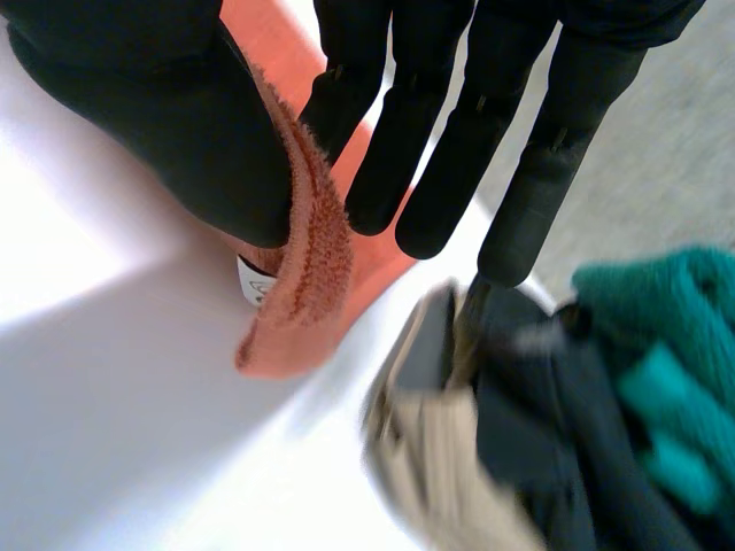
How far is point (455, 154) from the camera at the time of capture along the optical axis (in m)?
0.133

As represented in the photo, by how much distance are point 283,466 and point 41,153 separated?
0.171 m

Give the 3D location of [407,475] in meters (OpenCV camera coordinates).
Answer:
(0.020, 0.093, 0.206)

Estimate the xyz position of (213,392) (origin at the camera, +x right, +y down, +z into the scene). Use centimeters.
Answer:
(-6.4, 5.2, 19.3)

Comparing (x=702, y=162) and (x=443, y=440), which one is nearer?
(x=443, y=440)

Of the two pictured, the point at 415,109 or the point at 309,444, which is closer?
the point at 415,109

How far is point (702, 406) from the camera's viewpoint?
0.567 ft

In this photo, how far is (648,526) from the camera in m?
0.182

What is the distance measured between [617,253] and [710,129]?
16.5 cm

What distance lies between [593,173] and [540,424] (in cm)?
44.8

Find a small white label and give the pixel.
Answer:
(255, 281)

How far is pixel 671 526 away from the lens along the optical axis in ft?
0.593

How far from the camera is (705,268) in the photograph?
177 millimetres

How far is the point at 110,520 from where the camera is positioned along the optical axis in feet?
0.494

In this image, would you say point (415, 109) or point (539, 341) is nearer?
point (415, 109)

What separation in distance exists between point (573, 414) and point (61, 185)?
23.9 cm

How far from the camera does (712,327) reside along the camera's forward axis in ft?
0.561

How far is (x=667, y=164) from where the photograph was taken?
51.5cm
